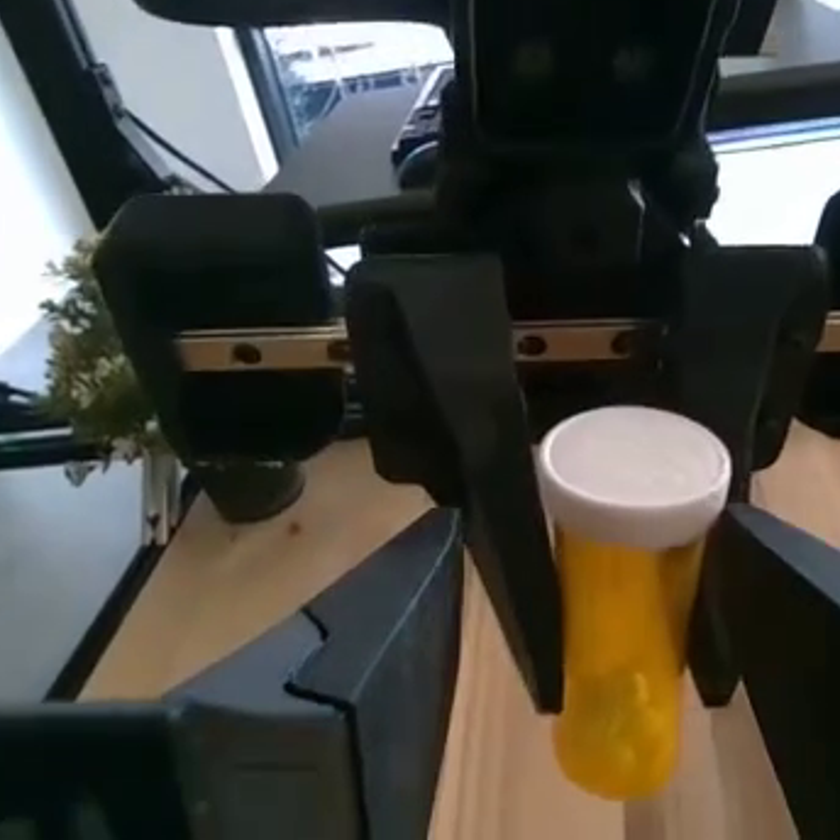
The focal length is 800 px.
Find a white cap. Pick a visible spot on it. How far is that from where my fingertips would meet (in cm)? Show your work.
Where the fingertips would meet: pixel (605, 536), depth ≈ 10.9 cm
White cap: pixel (636, 462), depth ≈ 11.0 cm
Forward = object depth - fingertip depth = 11.0 - 10.9 = 0.1 cm
Right of the fingertips ≈ 0.4 cm
Down from the fingertips ≈ -1.0 cm
Total distance = √(forward² + right² + down²) = √(0.1² + 0.4² + (-1.0)²) = 1.1 cm
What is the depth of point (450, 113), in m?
0.159
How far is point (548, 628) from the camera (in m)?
0.124
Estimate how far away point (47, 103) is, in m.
0.495
